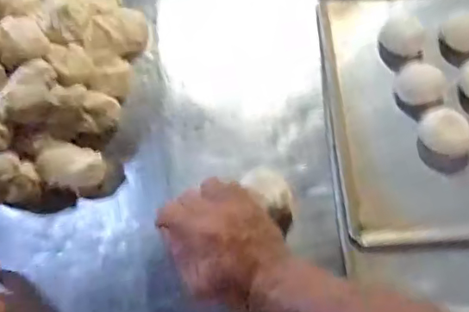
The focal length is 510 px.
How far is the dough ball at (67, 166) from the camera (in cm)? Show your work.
Endpoints: (35, 157), (106, 175)
True span ≈ 7.6 cm
Span in pixels = sqrt((106 - 35)^2 + (175 - 157)^2) = 73 px
Depth = focal length * true span / span in pixels = 510 * 7.6 / 73 = 53.1 cm
